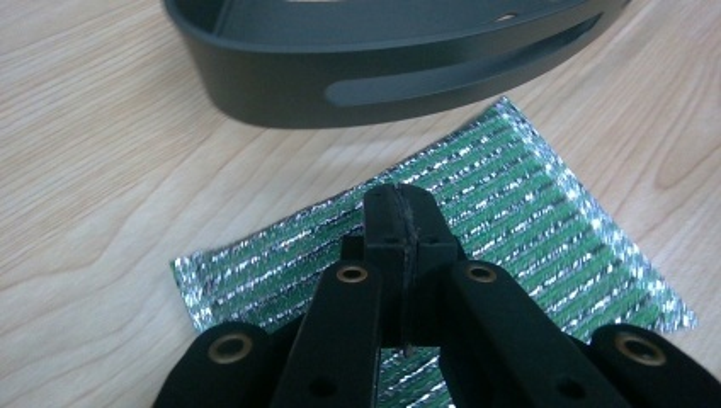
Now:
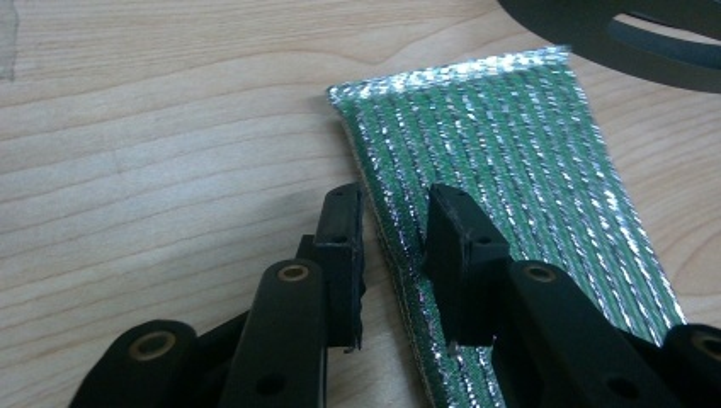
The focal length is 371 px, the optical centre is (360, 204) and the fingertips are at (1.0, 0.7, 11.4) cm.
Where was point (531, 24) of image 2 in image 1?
[255, 117]
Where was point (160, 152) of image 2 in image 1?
out of view
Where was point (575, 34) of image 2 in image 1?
[304, 115]
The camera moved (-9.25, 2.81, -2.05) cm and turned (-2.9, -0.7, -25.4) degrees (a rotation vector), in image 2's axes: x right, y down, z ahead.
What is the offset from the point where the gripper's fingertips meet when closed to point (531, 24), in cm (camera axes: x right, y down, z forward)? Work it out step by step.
Match in image 1: (255, 117)
Lens distortion: small
Without the rotation = (255, 117) rotated by (2.9, 0.7, 25.4) degrees = (310, 61)
Shift in x = 310 - 531 = -221 px
Pixels from centre = 310 - 360 = -50 px
Depth = (focal length · move right - pixels from centre · move ahead) / shift = (371 · (-9.25) - (-50) · (-2.05)) / (-221) = (-3431.75 - 102.5) / (-221) = -3534.25 / (-221) = 16.0 cm
Right of the camera ≈ 7.5 cm
Down from the camera ≈ -7.9 cm
From the fingertips = (right, down, depth) - fingertips = (7.5, -7.9, 16.0) - (1.0, 0.7, 11.4) = (6.5, -8.6, 4.6) cm
Would the fingertips close on that exact spot? no
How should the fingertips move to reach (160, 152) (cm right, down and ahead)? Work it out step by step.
Match in image 1: out of view, so can't triangulate
Estimated depth ≈ 12.0 cm
Right of the camera = (x - centre x) · depth / focal length = (160 - 360) · 12.0 / 371 = -6.5 cm
Down from the camera = (y - centre y) · depth / focal length = (152 - 204) · 12.0 / 371 = -1.7 cm
From the fingertips = (right, down, depth) - fingertips = (-6.5, -1.7, 12.0) - (1.0, 0.7, 11.4) = (-7.5, -2.4, 0.6) cm
Would the fingertips close on that exact spot? no
